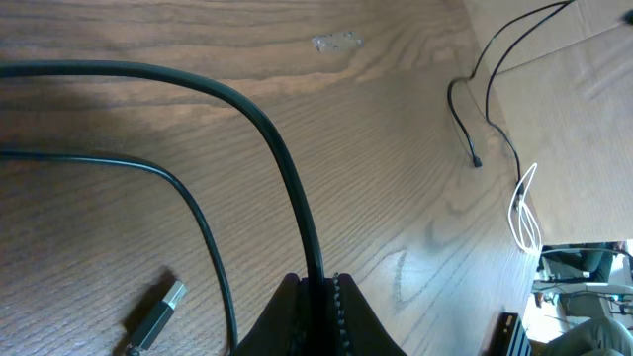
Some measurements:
[INFO] the surface at x=454, y=57 or the surface at x=284, y=239 farther away: the surface at x=454, y=57
[INFO] farther one between the surface at x=104, y=146 and the surface at x=556, y=152: the surface at x=556, y=152
[INFO] camera depth of the surface at x=518, y=237: 23.5 in
[INFO] the surface at x=561, y=217 camera depth: 27.3 in
[INFO] distance camera to the surface at x=558, y=286: 105.4 in
